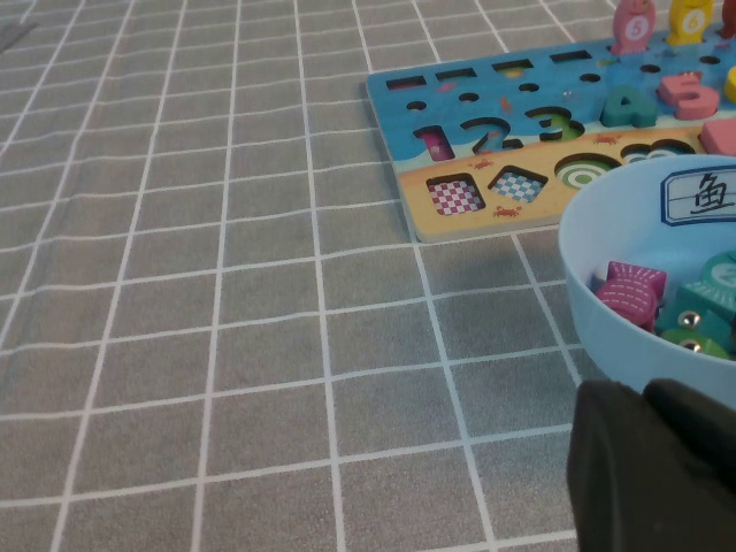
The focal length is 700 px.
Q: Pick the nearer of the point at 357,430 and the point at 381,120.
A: The point at 357,430
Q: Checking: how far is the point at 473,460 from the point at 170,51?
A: 17.3 in
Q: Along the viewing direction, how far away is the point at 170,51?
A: 22.0 in
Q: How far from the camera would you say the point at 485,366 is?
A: 11.1 in
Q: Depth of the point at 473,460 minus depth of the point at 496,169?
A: -5.1 in
